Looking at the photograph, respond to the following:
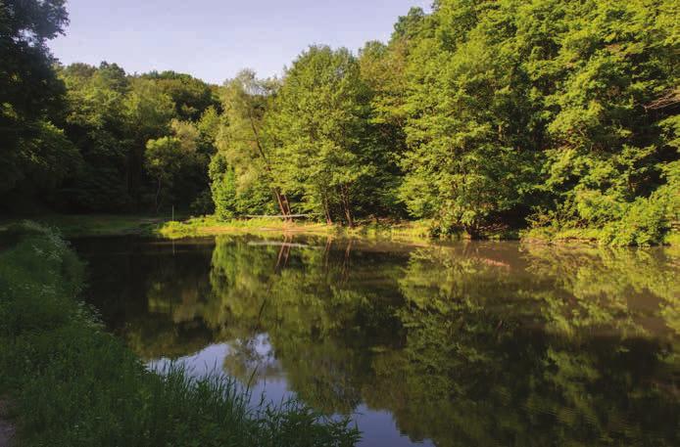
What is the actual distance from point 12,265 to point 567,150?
28.1m

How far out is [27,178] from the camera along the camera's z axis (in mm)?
42562

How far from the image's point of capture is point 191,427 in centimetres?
454

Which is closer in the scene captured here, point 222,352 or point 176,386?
point 176,386

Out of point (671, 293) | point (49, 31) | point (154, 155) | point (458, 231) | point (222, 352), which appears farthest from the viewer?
point (154, 155)

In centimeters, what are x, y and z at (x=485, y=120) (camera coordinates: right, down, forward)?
(969, -685, 2958)

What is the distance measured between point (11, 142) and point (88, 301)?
40.5 feet

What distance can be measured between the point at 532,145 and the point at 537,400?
27537 millimetres

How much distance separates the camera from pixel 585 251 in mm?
22594

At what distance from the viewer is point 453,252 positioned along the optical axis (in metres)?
23.5

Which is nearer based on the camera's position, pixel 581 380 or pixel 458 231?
pixel 581 380

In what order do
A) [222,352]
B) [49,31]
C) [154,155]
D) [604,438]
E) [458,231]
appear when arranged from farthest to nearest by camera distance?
[154,155] → [458,231] → [49,31] → [222,352] → [604,438]

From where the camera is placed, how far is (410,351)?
9023 mm

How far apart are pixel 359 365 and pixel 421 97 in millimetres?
27515

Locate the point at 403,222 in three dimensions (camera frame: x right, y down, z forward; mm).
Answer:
(5288, -82, 37156)

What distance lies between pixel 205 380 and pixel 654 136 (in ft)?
102

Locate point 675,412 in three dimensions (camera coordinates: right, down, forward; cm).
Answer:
(468, 264, 619)

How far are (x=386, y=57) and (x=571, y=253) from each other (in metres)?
26.5

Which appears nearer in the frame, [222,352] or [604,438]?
[604,438]

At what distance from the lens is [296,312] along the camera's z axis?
12.2 meters

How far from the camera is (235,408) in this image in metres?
5.72

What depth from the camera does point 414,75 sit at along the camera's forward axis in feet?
113

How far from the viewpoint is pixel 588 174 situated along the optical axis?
26.6 metres
